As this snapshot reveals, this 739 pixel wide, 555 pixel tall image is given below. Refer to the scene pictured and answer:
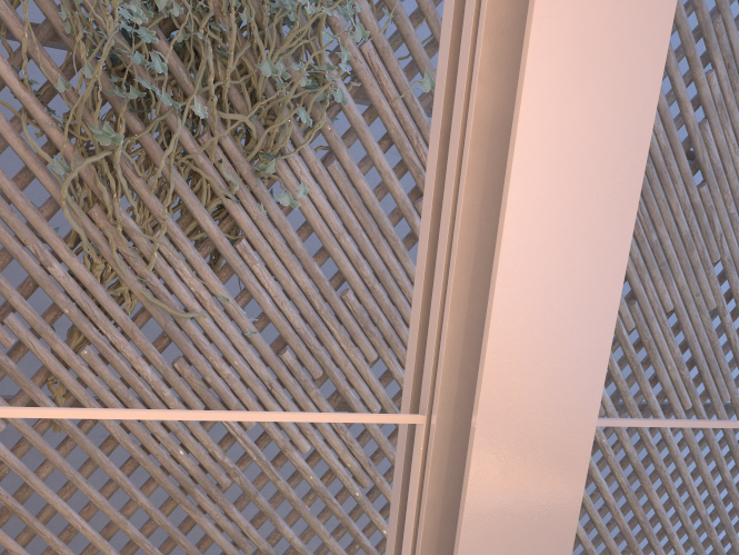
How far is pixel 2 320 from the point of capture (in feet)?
7.27

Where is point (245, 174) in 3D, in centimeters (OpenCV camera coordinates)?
(-31, -23, 253)

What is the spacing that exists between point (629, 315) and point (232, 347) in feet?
4.61

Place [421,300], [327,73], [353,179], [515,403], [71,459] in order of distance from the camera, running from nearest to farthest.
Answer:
[515,403] < [421,300] < [327,73] < [353,179] < [71,459]

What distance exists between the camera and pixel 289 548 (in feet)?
8.85

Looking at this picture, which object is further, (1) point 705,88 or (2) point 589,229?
(1) point 705,88

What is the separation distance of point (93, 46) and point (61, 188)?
0.31 metres

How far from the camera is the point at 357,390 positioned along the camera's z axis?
2.73 metres

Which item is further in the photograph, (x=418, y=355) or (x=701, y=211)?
(x=701, y=211)

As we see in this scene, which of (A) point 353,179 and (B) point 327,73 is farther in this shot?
(A) point 353,179

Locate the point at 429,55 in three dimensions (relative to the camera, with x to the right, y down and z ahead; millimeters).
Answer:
(148, -524, 2875)

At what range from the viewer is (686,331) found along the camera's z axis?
342cm

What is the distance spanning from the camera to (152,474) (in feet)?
7.87

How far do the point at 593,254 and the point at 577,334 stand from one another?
0.07 m

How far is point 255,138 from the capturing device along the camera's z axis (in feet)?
8.23

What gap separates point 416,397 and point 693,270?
2562 millimetres

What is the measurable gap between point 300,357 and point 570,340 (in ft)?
5.53

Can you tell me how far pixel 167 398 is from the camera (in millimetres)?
2419

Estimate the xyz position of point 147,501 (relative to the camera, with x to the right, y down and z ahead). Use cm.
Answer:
(-58, 53, 239)

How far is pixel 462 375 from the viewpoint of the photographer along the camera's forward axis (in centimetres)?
103

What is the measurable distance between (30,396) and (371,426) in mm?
979

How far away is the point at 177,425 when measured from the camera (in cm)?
243

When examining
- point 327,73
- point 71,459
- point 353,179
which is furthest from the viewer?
point 71,459
